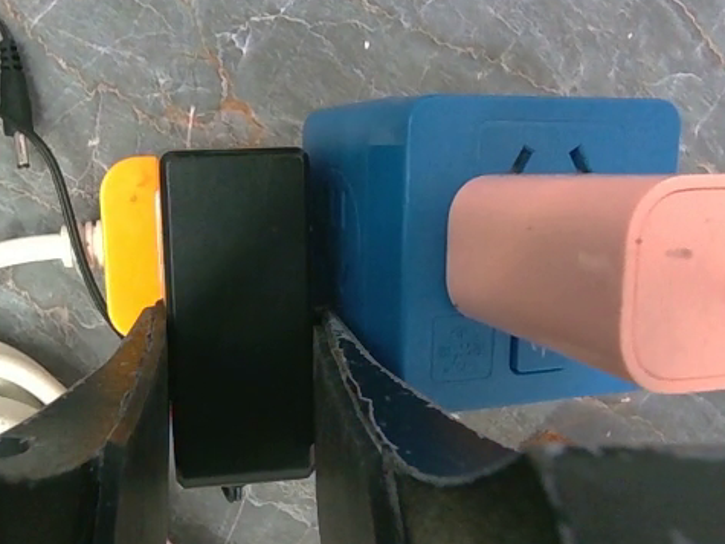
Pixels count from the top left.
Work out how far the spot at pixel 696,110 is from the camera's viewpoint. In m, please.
0.248 m
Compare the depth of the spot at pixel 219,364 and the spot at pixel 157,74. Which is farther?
the spot at pixel 157,74
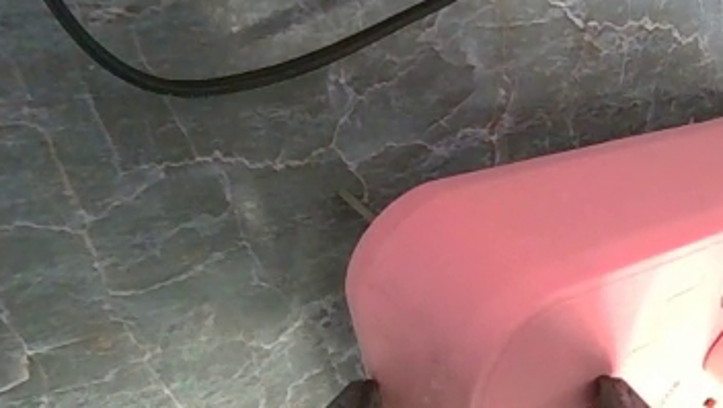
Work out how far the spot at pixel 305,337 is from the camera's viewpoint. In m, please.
0.165 m
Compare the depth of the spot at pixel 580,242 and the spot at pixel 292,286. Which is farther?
the spot at pixel 292,286
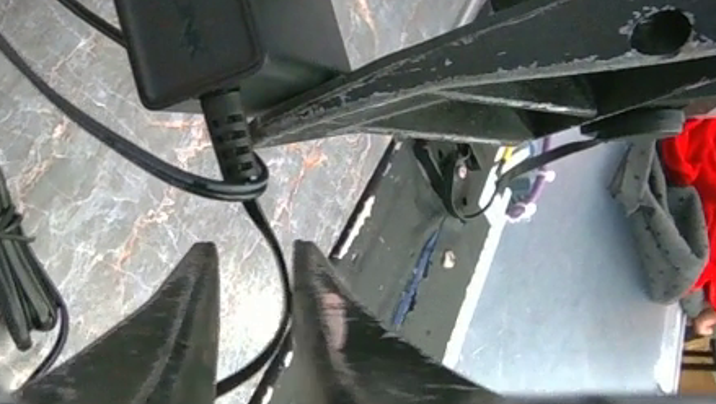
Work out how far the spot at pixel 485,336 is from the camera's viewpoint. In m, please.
0.486 m
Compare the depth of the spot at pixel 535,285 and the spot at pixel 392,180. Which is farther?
the spot at pixel 535,285
